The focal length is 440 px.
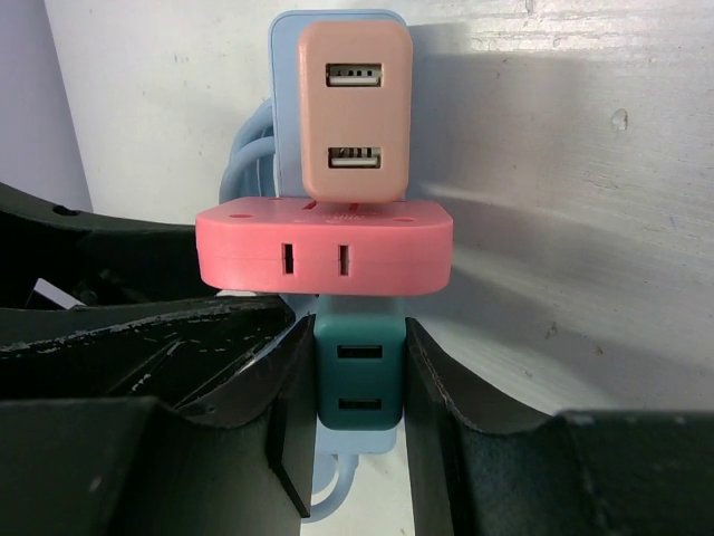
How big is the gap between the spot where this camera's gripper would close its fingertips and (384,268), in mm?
50

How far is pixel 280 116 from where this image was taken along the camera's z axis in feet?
0.462

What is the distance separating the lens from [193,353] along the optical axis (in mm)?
140

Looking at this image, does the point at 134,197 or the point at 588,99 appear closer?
the point at 588,99

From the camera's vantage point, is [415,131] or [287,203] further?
[415,131]

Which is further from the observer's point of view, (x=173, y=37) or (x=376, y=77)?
(x=173, y=37)

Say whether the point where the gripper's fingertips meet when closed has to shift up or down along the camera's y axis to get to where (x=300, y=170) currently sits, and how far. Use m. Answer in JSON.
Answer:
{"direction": "up", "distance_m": 0.053}

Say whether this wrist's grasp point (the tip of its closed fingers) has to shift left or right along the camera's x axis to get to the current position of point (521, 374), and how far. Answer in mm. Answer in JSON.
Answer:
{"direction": "right", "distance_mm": 56}

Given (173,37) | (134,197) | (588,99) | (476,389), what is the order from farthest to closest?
(134,197), (173,37), (588,99), (476,389)

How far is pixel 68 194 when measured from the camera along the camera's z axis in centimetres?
60.1

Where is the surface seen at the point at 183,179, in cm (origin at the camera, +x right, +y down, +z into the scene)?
(-13.8, -7.2, 33.0)

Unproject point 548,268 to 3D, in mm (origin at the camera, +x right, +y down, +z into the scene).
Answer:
(57, -2, 136)

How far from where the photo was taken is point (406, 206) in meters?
0.130

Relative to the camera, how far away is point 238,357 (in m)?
0.148

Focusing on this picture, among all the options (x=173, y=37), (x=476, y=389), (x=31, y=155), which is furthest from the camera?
(x=31, y=155)

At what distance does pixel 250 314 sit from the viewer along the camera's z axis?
0.467 ft

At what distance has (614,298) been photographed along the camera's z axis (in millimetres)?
123

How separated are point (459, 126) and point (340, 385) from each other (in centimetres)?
9.9

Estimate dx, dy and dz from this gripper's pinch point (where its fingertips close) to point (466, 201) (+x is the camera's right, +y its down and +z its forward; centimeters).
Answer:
(3.6, -4.3, 0.2)

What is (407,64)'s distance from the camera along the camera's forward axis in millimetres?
95

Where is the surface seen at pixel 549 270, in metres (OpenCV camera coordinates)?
(0.057, -0.001, 0.136)

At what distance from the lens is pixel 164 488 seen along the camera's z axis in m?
0.030

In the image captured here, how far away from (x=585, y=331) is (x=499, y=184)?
5.2cm

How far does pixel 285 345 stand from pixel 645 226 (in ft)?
0.323

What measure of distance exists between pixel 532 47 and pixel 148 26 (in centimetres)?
29.3

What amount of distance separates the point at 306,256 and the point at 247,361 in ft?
0.210

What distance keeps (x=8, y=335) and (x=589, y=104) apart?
16.7 cm
